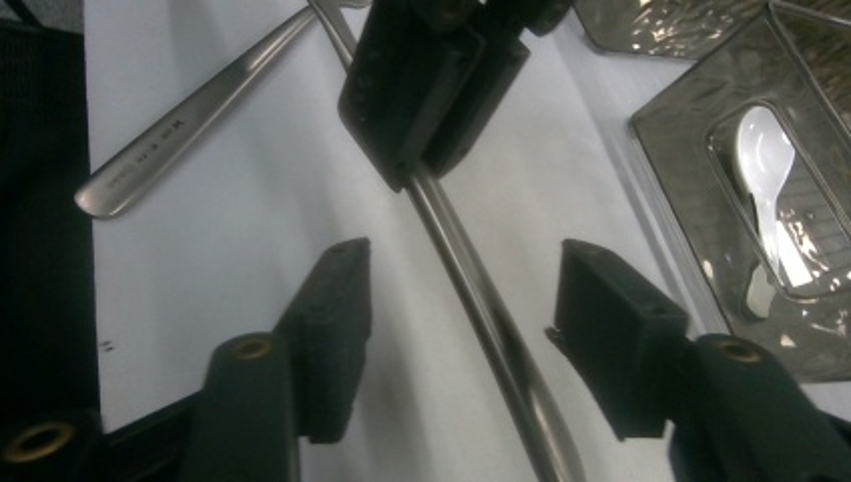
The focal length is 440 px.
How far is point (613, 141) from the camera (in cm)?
22.9
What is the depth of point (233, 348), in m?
0.07
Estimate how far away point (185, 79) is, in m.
0.15
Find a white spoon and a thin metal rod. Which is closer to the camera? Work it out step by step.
White spoon: pixel (763, 145), depth ≈ 18.2 cm
Thin metal rod: pixel (538, 422), depth ≈ 7.5 cm
Depths: 7.5 < 18.2
Closer to the camera: thin metal rod
